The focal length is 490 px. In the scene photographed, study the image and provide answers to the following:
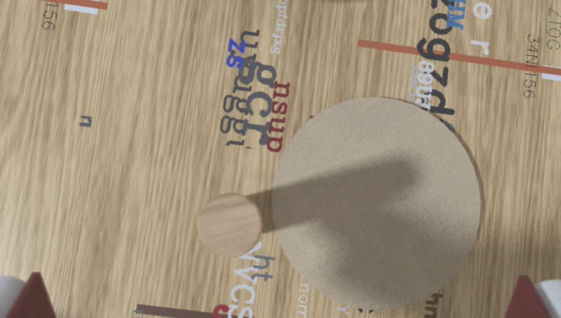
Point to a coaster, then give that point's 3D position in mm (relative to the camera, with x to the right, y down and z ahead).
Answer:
(376,203), at (41, 19, 213)

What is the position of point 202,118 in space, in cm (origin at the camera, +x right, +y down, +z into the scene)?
(-3.4, -1.8, 21.6)

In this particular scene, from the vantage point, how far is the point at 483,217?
21.9 cm

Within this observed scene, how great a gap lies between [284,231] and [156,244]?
0.055 meters

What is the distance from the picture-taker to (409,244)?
0.212 m

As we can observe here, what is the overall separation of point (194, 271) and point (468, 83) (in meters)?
0.148

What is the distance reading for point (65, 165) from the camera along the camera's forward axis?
0.210 metres

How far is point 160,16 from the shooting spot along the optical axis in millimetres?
220

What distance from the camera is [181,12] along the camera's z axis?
0.220 m

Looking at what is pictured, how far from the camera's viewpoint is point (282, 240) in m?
0.209

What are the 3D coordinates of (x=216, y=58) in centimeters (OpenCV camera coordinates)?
(-2.8, -4.5, 21.9)

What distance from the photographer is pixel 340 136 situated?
21.5cm

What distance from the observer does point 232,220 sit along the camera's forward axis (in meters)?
0.133

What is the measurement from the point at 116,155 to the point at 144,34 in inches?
2.17

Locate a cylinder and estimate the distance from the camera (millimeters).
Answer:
(229, 225), 133 millimeters

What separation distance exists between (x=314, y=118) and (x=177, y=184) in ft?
0.217
